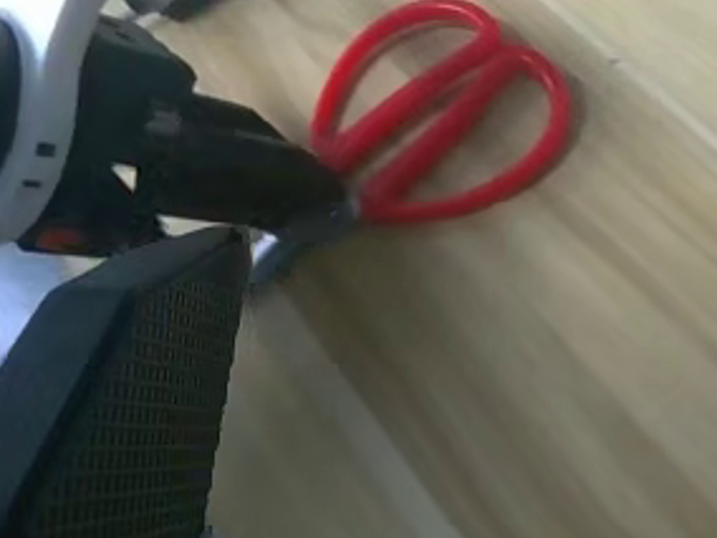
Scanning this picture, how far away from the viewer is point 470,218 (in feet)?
1.064

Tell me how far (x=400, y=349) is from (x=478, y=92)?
0.310 ft

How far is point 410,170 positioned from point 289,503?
113mm

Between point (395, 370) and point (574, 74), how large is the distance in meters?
0.121

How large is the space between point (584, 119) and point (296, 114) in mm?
104

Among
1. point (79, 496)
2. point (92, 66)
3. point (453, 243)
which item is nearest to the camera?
point (79, 496)

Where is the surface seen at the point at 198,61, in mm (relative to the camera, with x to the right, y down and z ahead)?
(-61, -80, 389)

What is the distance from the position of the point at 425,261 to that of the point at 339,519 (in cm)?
8.3

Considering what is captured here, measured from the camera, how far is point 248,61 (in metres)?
0.381

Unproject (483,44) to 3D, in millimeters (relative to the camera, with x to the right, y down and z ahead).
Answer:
(44, -80, 346)

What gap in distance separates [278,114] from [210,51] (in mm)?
46

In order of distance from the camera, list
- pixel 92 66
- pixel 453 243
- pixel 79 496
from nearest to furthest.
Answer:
pixel 79 496, pixel 92 66, pixel 453 243

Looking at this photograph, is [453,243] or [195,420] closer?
[195,420]

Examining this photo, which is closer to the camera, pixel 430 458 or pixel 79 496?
pixel 79 496

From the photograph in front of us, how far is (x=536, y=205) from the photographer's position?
0.320 meters

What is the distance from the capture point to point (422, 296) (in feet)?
1.038

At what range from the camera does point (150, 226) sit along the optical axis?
29.0 cm

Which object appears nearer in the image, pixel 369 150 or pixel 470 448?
pixel 470 448

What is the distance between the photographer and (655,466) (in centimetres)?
27.4

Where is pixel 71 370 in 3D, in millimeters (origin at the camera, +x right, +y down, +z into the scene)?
(-20, 7, 76)

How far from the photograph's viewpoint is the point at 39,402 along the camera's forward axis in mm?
74

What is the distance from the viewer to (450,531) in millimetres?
283

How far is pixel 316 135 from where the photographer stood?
35.3cm
